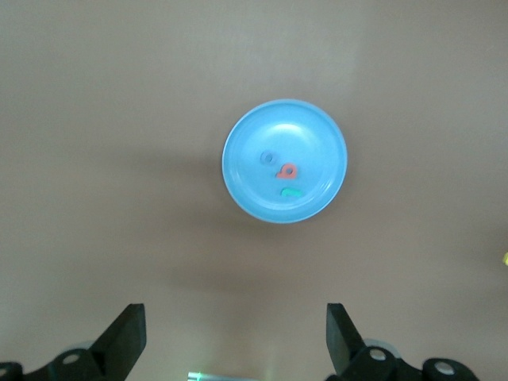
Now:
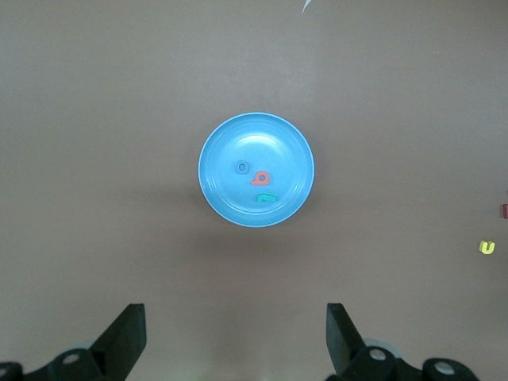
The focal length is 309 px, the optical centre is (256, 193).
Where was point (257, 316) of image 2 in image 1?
[268, 311]
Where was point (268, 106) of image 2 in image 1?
[303, 94]
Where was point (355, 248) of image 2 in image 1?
[377, 250]
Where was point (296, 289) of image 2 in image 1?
[311, 287]
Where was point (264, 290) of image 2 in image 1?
[278, 286]
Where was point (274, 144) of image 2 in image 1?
[305, 135]
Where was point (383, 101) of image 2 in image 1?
[427, 99]
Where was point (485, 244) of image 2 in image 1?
out of view
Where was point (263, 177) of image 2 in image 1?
[290, 170]
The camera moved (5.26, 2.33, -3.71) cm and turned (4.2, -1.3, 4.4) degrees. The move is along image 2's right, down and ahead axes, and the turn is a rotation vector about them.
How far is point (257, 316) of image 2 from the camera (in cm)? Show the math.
In image 1: (268, 311)
Lens distortion: small
Without the rotation = (268, 311) rotated by (-4.2, 1.3, -4.4) degrees = (286, 336)
Shift in x = 286 - 257 = 29 px
Pixels from centre = 286 - 256 = 30 px
Depth = (focal length × move right - pixels from centre × move ahead) / shift = (309 × 5.26 - 30 × (-3.71)) / 29 = (1625.34 - (-111.3)) / 29 = 1736.64 / 29 = 59.9 cm
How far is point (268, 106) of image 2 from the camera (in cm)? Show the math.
In image 1: (303, 94)
Lens distortion: small
Without the rotation = (303, 94) rotated by (-4.2, 1.3, -4.4) degrees = (302, 115)
Shift in x = 302 - 268 = 34 px
Pixels from centre = 302 - 256 = 46 px
Depth = (focal length × move right - pixels from centre × move ahead) / shift = (309 × 5.26 - 46 × (-3.71)) / 34 = (1625.34 - (-170.66)) / 34 = 1796 / 34 = 52.8 cm
